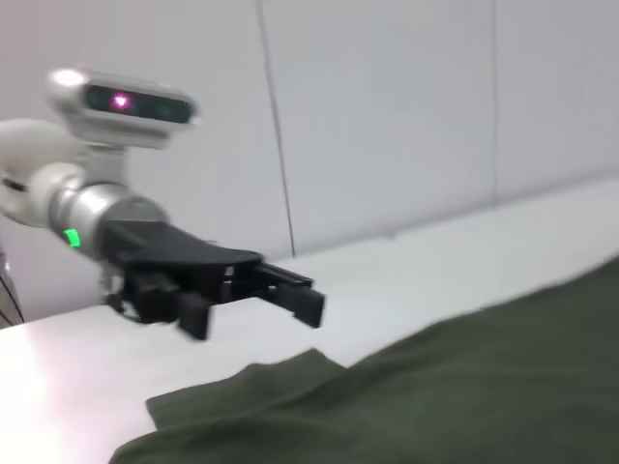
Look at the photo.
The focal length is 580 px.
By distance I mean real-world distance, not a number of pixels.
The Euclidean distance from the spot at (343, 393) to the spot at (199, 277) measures 0.254 meters.
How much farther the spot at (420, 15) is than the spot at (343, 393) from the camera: 0.334 meters.
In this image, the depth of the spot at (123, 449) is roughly 0.500 meters.
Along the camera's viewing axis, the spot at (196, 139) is 0.828 meters out.
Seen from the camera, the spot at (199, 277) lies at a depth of 0.350 meters.
